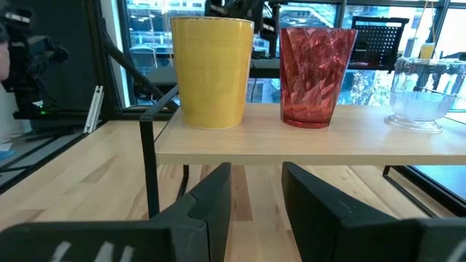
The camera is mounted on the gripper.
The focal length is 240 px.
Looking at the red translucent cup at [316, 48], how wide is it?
7.3 centimetres
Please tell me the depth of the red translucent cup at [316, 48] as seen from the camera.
26.0 centimetres
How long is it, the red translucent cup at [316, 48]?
11.5 centimetres
